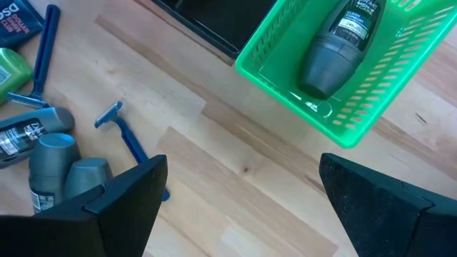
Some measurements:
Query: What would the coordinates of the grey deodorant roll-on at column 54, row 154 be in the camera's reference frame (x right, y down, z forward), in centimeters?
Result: (-16.9, 2.6, 22.5)
